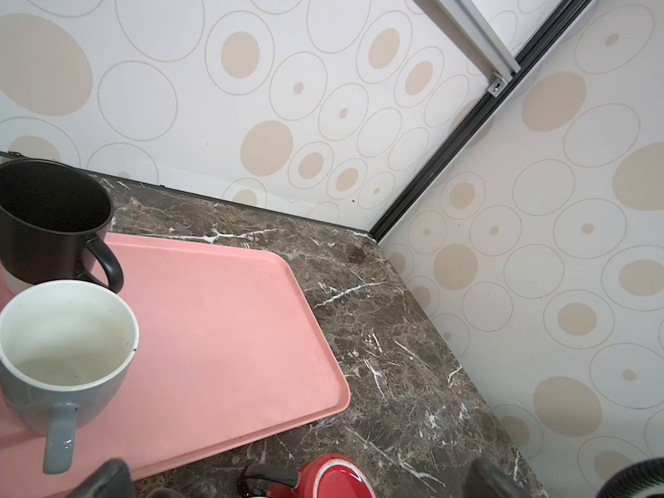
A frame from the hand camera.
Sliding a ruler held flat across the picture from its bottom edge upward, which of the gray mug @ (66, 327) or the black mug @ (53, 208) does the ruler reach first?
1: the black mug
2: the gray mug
2

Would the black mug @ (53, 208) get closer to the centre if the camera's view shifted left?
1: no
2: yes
2

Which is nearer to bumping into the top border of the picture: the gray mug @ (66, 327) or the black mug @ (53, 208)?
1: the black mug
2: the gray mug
1

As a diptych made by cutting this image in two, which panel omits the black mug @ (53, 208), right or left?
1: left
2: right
2

